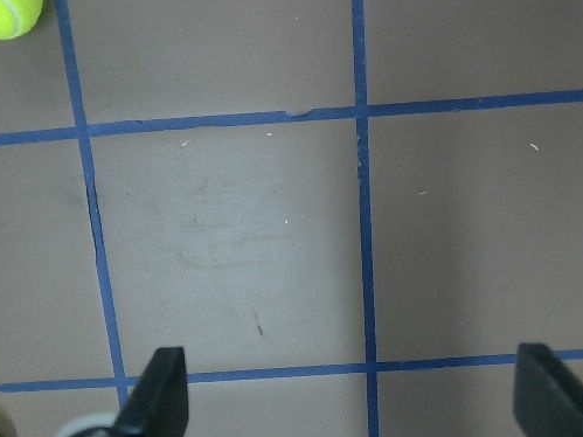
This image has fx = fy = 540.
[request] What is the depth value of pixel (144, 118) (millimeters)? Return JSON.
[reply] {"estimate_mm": 464}
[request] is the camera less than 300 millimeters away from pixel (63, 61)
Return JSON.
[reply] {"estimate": false}
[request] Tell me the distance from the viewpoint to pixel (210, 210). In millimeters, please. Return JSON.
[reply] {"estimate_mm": 479}
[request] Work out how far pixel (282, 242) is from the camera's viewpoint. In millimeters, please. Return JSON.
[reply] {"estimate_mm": 482}
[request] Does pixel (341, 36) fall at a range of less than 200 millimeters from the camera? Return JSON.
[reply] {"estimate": false}
